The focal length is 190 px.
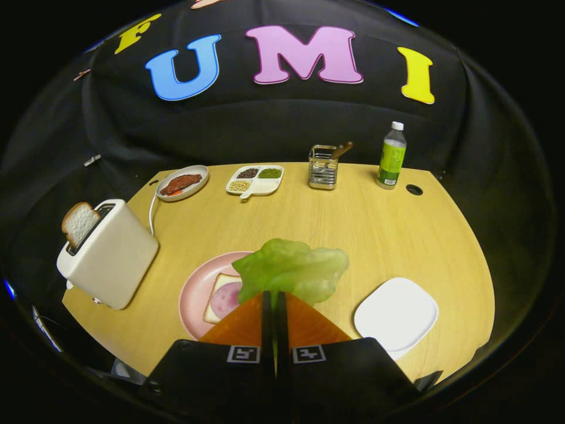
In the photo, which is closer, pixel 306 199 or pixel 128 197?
pixel 306 199

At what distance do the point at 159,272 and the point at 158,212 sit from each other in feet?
0.850

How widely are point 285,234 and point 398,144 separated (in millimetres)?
386

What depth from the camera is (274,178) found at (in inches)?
22.03

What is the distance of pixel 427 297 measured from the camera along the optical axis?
235mm

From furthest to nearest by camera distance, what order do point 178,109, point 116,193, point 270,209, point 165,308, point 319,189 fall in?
point 116,193 → point 178,109 → point 319,189 → point 270,209 → point 165,308

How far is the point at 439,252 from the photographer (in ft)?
1.022

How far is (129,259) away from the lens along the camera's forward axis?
0.287m

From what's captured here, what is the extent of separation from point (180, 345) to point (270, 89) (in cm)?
70.8

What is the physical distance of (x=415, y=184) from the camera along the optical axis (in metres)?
0.521

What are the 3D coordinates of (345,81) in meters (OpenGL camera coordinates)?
(0.213, 0.499, -0.473)

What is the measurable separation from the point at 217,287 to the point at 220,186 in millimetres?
398

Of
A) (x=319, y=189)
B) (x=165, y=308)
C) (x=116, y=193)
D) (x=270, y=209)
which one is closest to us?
(x=165, y=308)

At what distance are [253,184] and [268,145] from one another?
9.37 inches

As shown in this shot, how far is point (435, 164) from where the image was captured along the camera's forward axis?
0.655 meters

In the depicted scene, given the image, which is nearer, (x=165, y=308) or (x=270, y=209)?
(x=165, y=308)

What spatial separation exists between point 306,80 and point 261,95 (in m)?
0.162

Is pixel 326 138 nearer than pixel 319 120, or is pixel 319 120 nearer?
pixel 319 120

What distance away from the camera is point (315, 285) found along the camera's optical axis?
0.150m

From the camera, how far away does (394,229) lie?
0.381 m

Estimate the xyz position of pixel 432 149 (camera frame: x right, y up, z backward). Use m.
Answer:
(0.653, 0.319, -0.610)

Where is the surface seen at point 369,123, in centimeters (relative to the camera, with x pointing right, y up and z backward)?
(31.2, 36.7, -57.6)

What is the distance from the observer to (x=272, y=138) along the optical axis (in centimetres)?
65.2
